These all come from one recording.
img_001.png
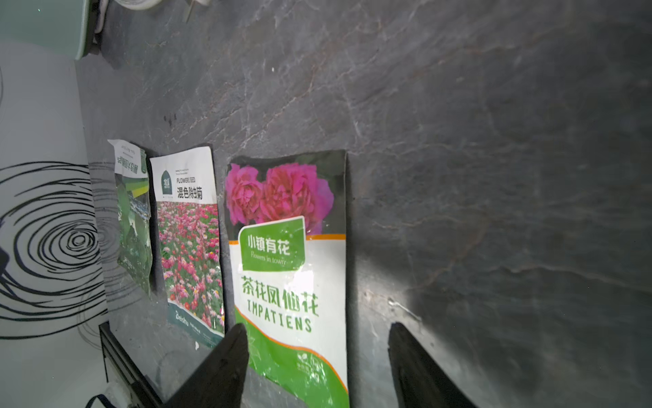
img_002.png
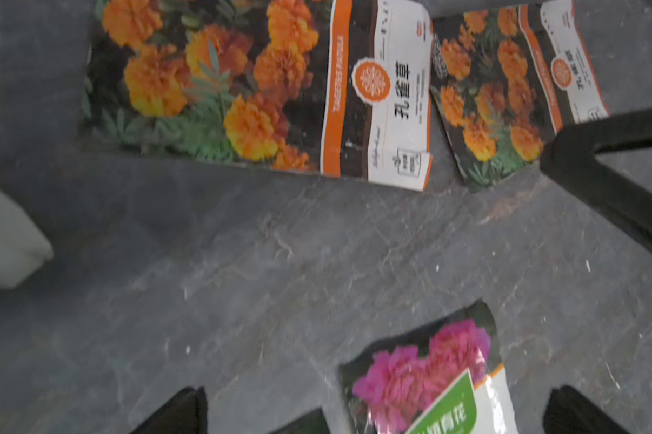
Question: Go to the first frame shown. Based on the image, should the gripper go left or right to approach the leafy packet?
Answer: Left

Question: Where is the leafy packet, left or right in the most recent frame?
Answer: Right

